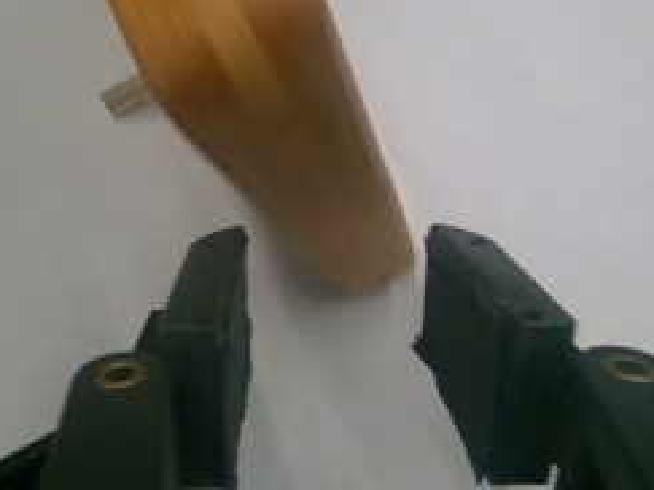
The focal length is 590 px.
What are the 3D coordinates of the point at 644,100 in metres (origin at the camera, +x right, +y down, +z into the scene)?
(0.119, -0.055, 0.227)

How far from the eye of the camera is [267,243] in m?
0.173

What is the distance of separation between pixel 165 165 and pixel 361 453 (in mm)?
101

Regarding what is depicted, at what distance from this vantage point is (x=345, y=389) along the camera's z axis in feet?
0.526

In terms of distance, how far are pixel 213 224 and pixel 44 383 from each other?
6.3 cm

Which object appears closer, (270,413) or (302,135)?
(302,135)

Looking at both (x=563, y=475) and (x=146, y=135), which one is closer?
(x=563, y=475)

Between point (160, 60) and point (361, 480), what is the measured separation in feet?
0.393

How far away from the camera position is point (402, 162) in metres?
0.195

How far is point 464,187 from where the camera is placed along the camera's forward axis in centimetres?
19.5

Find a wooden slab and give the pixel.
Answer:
(257, 71)

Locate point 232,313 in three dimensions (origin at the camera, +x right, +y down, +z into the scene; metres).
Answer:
(-0.013, 0.009, 0.079)

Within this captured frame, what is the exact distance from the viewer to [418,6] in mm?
226

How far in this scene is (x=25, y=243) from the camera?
15.8 centimetres

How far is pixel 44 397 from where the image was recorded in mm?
143

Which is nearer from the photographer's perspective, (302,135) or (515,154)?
(302,135)

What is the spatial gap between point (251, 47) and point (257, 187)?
0.069 ft

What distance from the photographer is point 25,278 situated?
0.154 metres
